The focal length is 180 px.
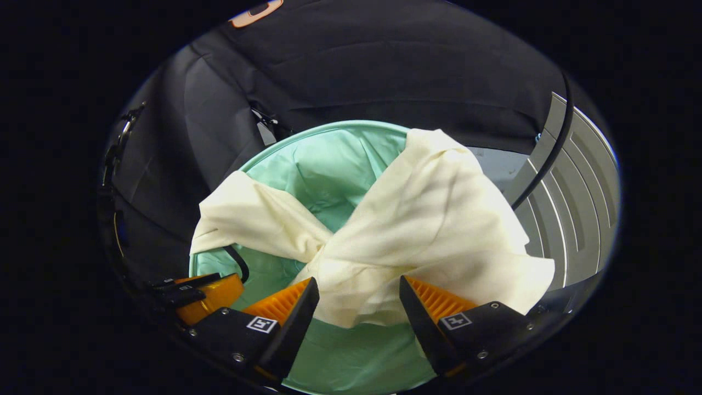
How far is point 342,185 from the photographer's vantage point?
0.33m

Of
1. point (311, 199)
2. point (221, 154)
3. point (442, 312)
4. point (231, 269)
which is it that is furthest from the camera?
point (221, 154)

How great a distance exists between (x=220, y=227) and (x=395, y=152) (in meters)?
0.29

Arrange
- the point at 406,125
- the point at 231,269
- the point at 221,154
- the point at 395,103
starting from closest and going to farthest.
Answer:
1. the point at 231,269
2. the point at 221,154
3. the point at 395,103
4. the point at 406,125

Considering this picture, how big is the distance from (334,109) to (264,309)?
3.226 ft

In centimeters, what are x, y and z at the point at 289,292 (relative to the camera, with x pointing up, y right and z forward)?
(-8.0, -5.0, 11.2)

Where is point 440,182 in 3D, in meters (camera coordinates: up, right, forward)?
(0.020, 0.079, 0.145)

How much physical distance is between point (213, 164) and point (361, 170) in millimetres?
783

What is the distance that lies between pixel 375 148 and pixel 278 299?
9.30 inches

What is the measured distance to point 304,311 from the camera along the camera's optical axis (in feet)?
0.32

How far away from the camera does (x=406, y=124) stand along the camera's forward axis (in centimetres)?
85.6

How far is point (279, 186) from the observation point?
0.961ft

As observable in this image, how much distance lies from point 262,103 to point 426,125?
0.96m

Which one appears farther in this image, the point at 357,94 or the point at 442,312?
the point at 357,94

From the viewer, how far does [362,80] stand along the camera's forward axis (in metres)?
0.63

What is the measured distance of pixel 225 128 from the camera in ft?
2.00

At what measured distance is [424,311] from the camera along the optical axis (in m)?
0.08

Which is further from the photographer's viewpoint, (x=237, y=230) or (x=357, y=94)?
(x=357, y=94)

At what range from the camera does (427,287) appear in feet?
0.36

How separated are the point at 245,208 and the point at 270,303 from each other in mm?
171

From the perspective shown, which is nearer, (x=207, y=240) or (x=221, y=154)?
(x=207, y=240)

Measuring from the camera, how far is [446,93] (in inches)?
23.75

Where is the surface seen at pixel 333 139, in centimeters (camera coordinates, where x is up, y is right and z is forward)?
(11.0, -3.1, 25.4)
